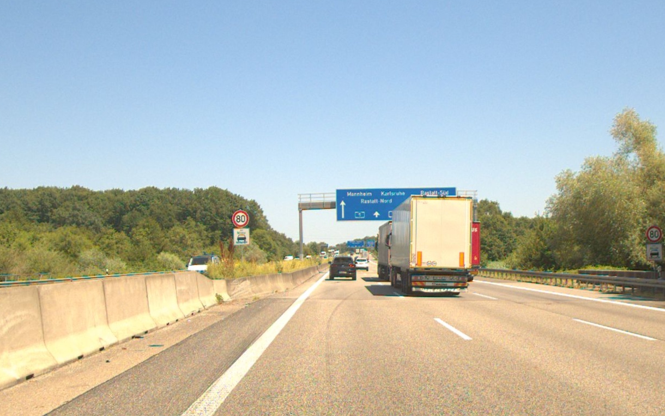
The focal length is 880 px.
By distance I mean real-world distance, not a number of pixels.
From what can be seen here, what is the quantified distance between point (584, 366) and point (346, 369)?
3.54 meters

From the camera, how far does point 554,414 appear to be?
28.8ft

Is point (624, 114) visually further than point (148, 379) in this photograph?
Yes

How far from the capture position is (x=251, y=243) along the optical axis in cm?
3967

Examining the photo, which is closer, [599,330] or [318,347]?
[318,347]

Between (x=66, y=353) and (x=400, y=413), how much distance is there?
6424mm

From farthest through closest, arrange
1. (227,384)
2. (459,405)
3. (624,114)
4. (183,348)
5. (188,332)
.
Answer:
(624,114), (188,332), (183,348), (227,384), (459,405)

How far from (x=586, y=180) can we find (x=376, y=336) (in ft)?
161

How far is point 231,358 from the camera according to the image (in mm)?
13652

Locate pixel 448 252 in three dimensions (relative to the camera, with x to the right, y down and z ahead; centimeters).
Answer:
(467, 169, 3515)

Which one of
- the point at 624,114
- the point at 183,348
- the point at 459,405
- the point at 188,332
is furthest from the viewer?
the point at 624,114

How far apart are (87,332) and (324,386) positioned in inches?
227

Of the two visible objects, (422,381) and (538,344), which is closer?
(422,381)

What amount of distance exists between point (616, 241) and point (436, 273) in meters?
28.3

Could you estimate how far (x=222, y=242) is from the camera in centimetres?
3535

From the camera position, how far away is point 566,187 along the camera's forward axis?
67.6 m

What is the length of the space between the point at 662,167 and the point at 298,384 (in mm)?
58453

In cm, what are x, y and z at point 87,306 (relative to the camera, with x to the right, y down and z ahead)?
(-411, 158, 1486)

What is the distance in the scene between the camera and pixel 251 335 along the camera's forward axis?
58.8 feet

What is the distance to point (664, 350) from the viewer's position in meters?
15.0

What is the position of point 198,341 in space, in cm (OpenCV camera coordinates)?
(-252, 239, 1651)

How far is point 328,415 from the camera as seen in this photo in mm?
8822

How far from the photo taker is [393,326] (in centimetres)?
2030
